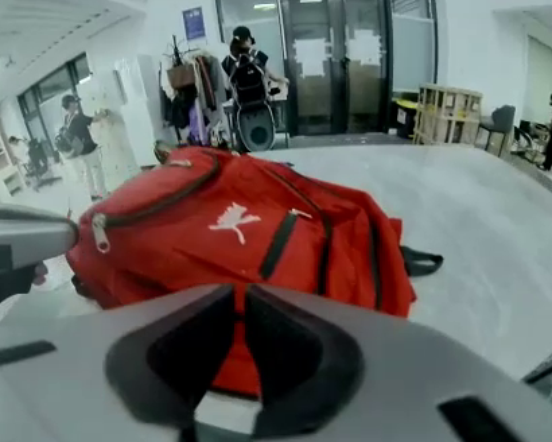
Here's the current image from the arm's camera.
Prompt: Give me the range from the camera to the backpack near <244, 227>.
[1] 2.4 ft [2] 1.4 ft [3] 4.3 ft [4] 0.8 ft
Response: [4]

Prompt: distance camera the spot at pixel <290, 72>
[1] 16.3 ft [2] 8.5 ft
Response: [2]

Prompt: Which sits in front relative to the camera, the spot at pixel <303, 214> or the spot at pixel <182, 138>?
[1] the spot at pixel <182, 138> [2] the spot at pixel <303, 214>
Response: [2]

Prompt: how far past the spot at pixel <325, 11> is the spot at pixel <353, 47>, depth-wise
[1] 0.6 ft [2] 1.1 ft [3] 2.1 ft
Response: [2]

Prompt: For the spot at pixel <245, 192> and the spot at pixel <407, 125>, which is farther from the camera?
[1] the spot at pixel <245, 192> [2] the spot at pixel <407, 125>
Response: [2]

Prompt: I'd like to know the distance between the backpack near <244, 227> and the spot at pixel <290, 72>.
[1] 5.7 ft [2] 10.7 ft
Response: [2]

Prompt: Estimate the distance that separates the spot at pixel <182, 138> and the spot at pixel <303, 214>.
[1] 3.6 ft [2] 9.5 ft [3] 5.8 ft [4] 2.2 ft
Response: [2]

